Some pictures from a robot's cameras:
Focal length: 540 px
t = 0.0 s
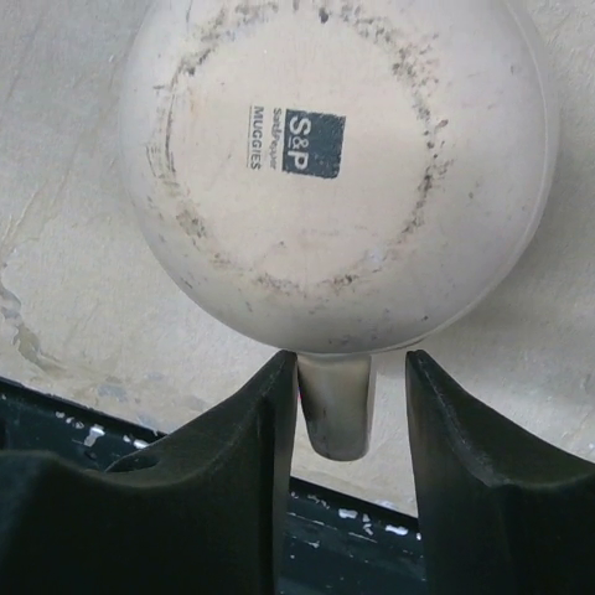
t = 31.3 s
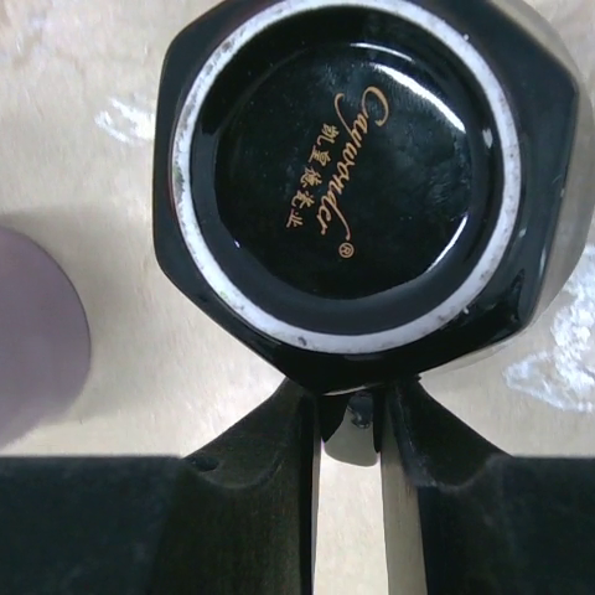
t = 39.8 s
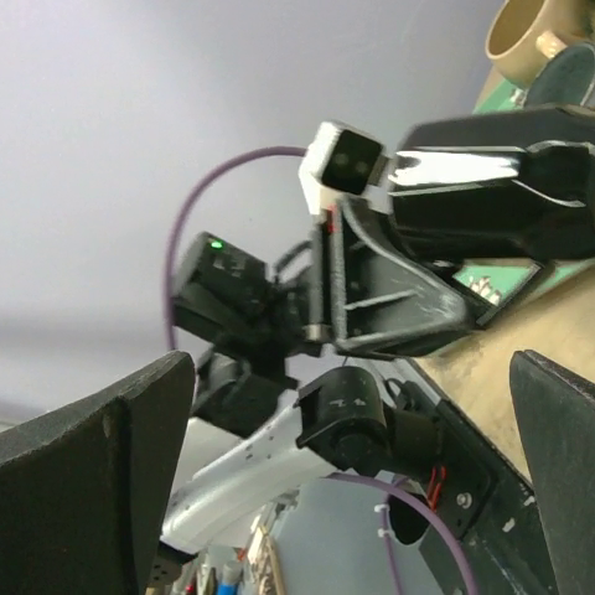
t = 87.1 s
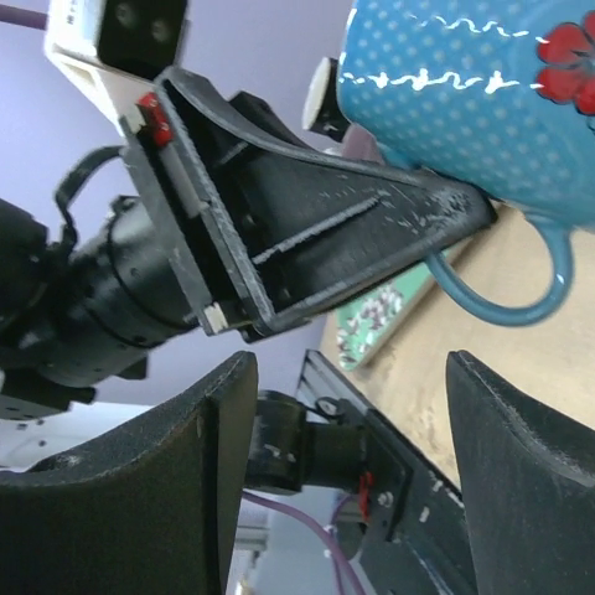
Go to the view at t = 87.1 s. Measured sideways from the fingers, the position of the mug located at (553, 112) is 53 mm to the right.
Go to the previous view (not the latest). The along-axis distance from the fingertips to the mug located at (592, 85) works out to 273 mm.
